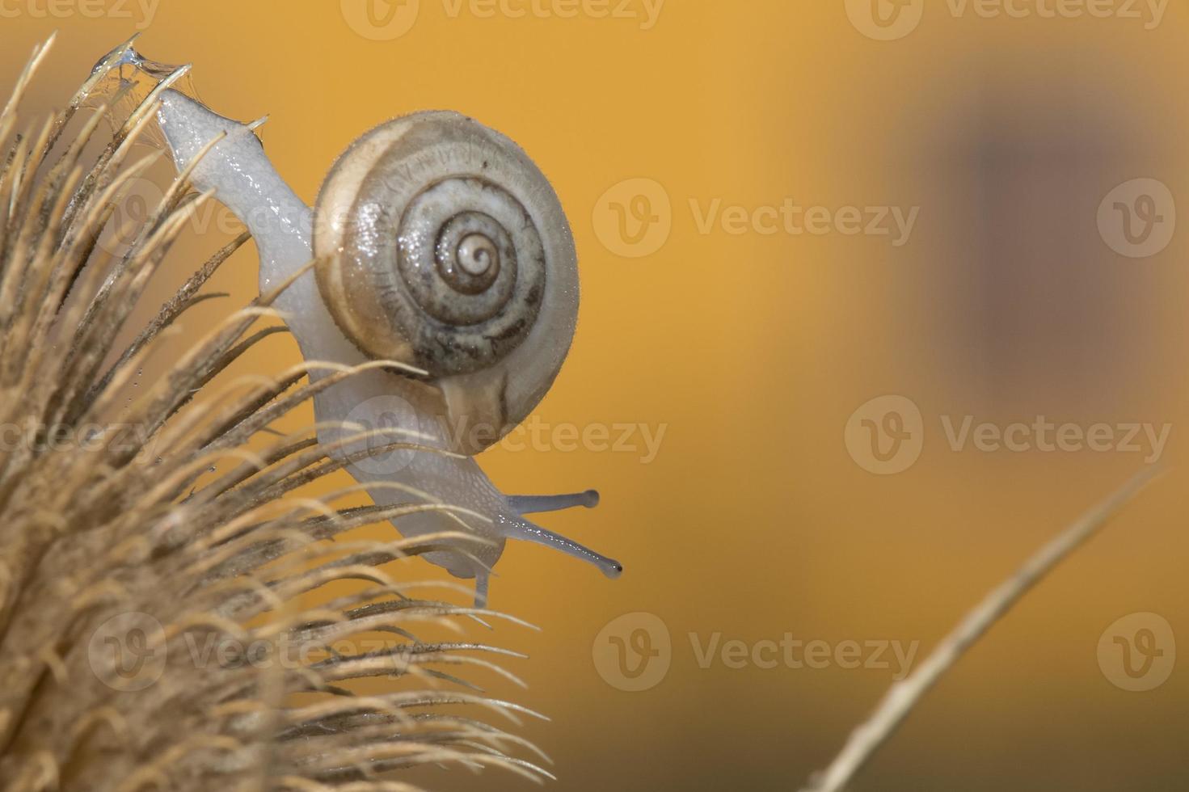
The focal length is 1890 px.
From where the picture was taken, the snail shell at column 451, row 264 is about 2.7 inches away.
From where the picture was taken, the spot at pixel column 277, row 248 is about 2.9 inches away.
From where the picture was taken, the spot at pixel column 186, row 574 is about 2.5 inches away.
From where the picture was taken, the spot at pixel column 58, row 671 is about 2.4 inches away.
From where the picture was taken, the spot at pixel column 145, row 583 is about 2.5 inches away.
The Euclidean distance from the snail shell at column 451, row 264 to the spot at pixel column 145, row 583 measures 0.6 inches.
